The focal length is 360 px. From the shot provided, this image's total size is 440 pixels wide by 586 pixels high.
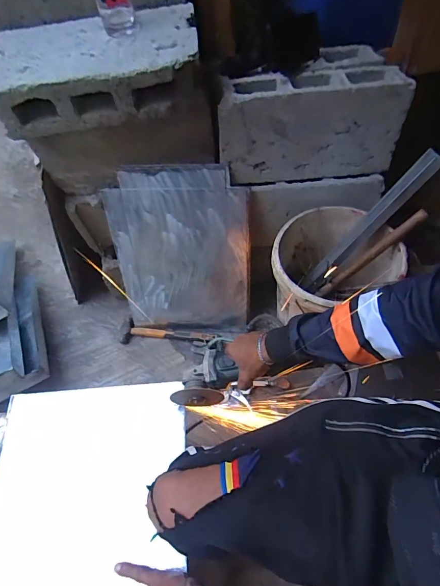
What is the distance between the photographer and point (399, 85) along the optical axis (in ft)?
2.410

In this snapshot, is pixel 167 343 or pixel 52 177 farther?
pixel 167 343

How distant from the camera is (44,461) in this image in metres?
0.658

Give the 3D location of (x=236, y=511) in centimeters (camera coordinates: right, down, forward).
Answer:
(2.1, 26.5, 40.6)

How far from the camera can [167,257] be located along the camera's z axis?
0.983 meters

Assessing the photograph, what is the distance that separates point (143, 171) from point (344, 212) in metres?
0.500

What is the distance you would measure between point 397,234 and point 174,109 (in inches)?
21.01

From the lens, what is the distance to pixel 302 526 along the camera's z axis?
0.404 m

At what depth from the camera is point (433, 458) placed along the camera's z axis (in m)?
0.372

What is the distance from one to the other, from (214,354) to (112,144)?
1.722 ft

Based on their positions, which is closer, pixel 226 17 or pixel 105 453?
pixel 105 453

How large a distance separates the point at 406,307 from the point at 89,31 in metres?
0.750

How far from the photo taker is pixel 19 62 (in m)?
0.703

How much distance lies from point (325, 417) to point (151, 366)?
70.7 cm

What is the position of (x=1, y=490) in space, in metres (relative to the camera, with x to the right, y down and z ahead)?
(-0.397, 0.361, 0.626)

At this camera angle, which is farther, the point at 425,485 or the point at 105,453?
the point at 105,453

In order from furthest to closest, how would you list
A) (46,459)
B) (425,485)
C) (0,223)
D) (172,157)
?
(0,223)
(172,157)
(46,459)
(425,485)

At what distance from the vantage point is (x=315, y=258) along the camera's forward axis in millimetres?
1017

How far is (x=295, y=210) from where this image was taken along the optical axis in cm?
93.4

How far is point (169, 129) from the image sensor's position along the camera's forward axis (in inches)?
32.04

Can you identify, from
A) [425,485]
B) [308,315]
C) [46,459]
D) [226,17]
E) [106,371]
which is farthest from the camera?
[106,371]

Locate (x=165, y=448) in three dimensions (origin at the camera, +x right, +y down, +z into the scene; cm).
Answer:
(-10.5, 30.7, 67.4)

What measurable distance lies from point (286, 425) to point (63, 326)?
0.916 metres
